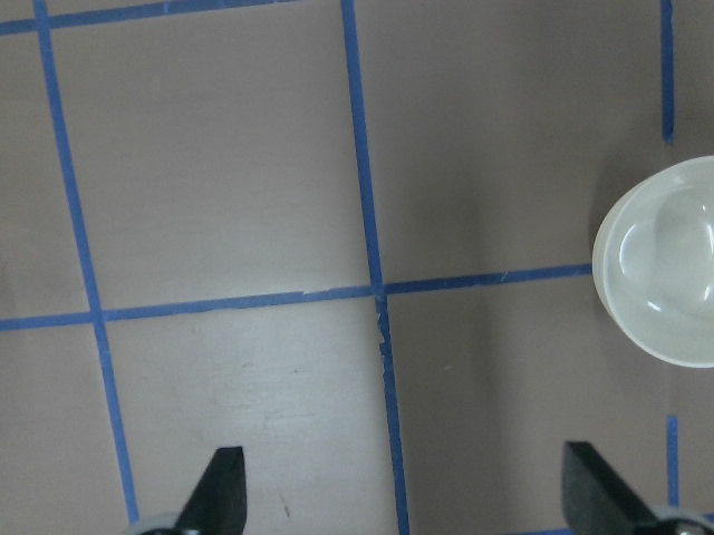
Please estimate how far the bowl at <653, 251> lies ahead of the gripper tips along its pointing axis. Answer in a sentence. Measured along the approach axis, the fingertips are short of the bowl at <653, 251> by 27.0 cm.
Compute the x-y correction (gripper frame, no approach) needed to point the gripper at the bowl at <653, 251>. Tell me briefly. Shift 22.5 cm right and 4.2 cm up.
